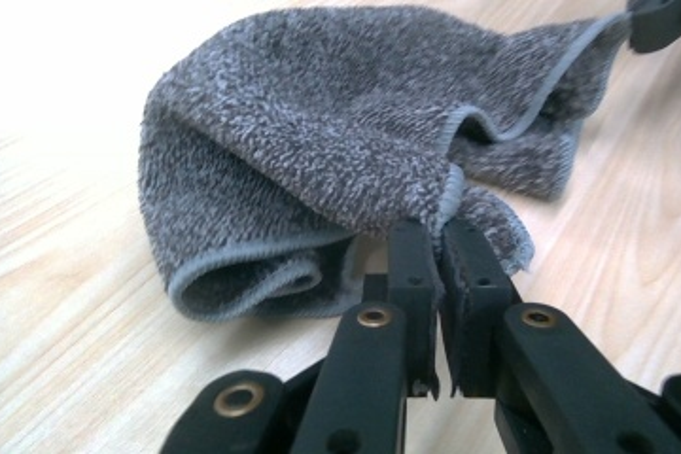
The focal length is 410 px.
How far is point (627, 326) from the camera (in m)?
0.158
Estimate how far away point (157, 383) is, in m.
0.131
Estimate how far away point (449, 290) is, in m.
0.088
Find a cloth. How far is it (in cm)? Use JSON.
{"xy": [322, 140], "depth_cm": 11.6}
